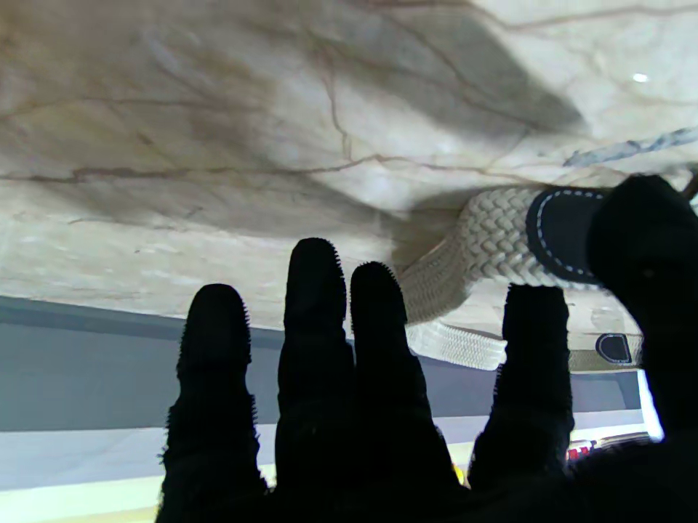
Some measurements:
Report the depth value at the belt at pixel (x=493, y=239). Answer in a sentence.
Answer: The scene depth at the belt at pixel (x=493, y=239) is 0.124 m.
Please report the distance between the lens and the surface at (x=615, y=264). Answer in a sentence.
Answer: From where the picture was taken, the surface at (x=615, y=264) is about 0.067 m away.
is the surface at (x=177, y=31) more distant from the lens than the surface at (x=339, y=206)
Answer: No
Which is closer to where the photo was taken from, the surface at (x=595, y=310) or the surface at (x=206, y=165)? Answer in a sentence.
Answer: Between the surface at (x=595, y=310) and the surface at (x=206, y=165), the lens is nearest to the surface at (x=206, y=165).
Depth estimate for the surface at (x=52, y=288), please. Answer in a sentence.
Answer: The distance between the camera and the surface at (x=52, y=288) comes out to 0.263 m.
